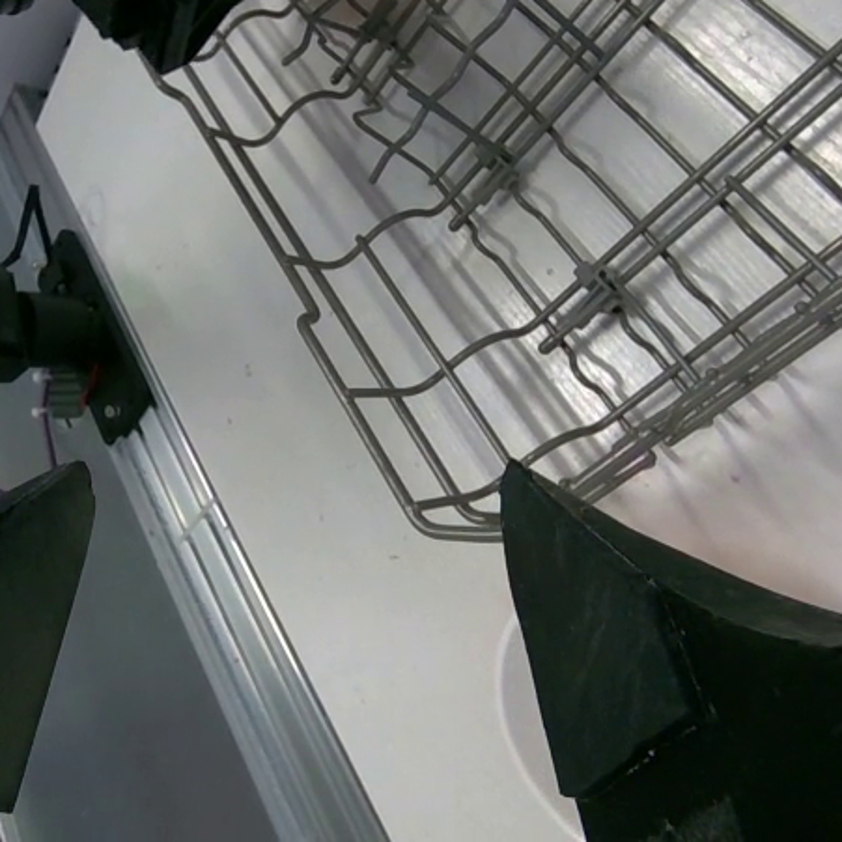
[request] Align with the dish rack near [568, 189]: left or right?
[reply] right
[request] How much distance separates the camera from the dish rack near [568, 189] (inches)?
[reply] roughly 13.6 inches
